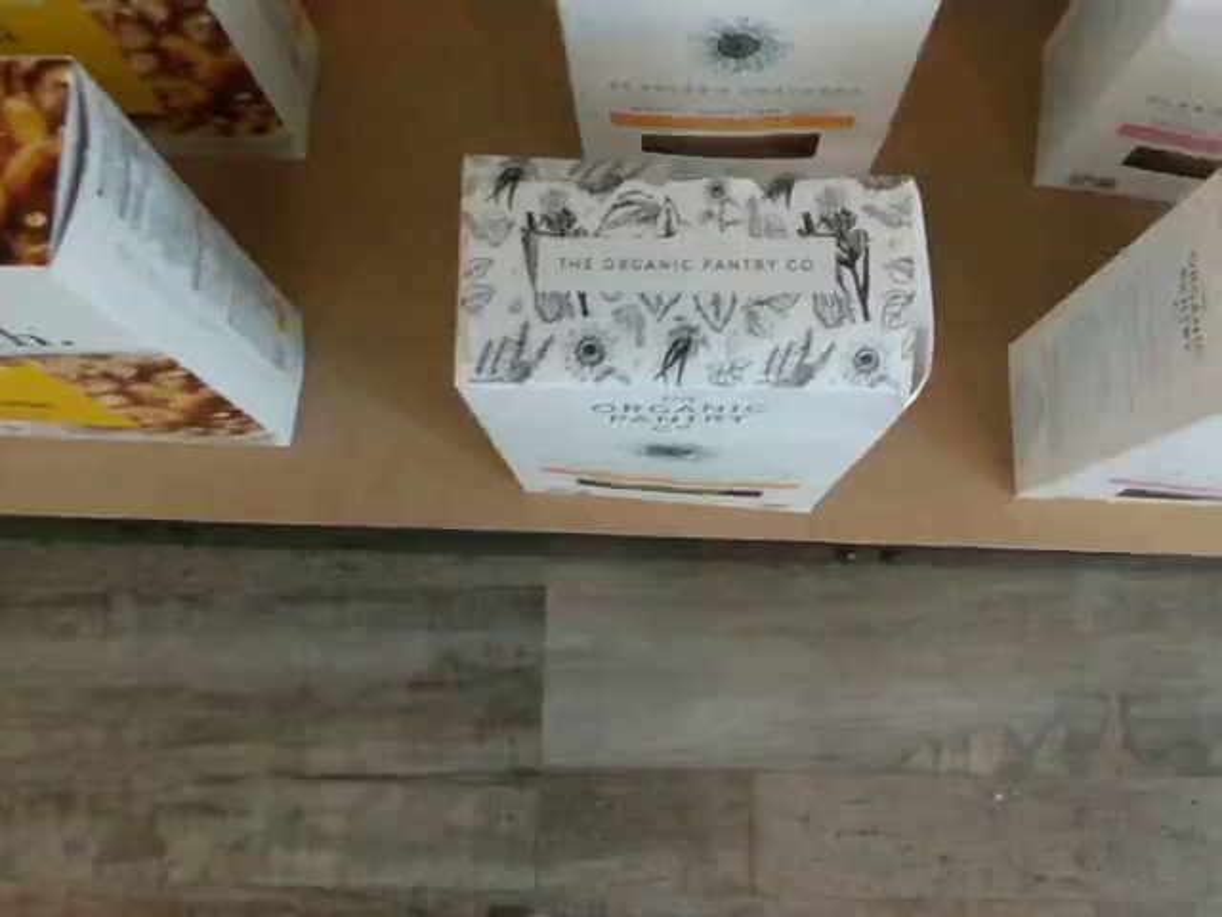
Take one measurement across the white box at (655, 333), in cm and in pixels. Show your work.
True span ≈ 12.3 cm
Opposite edges: (459, 322), (930, 349)
Span in the image = √((930 − 459)² + (349 − 322)²) = 472 px
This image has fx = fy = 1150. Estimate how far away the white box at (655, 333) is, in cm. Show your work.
Distance from the camera = focal length × true span / span in the image = 1150 × 12.3 / 472 = 30.0 cm
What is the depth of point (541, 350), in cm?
29.8
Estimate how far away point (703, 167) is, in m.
0.48
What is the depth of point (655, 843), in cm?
52.0
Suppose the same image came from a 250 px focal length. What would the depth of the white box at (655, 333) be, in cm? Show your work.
Distance from the camera = focal length × true span / span in the image = 250 × 12.3 / 472 = 6.5 cm
